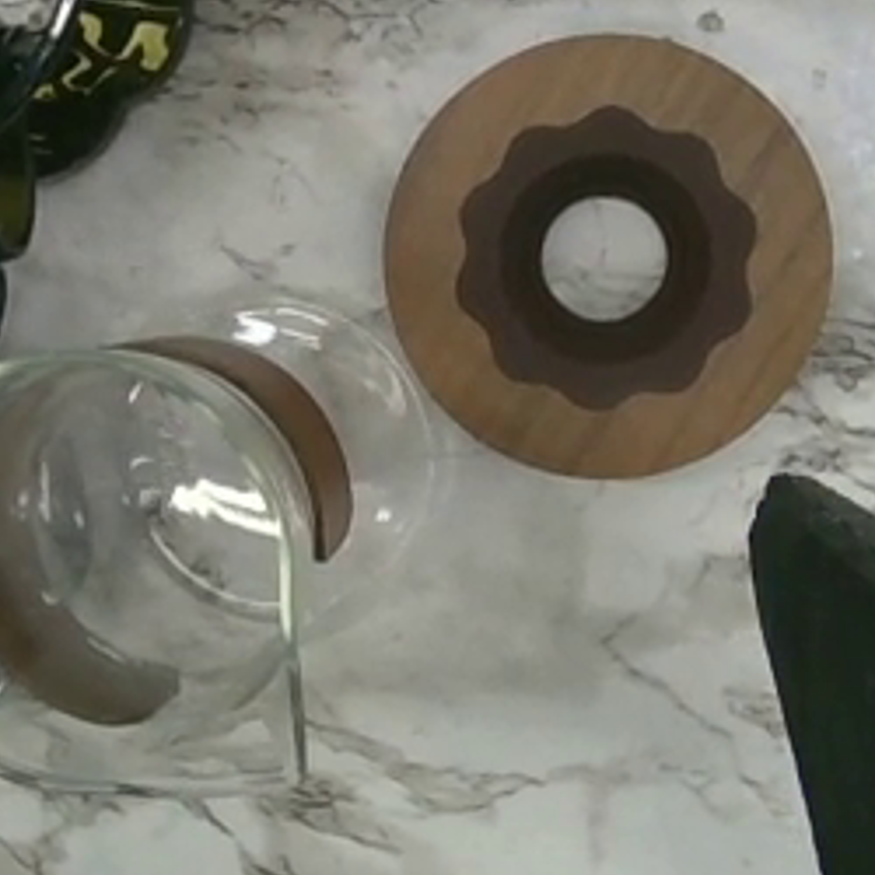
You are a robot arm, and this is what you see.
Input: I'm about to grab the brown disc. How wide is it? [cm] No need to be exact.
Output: ~10 cm
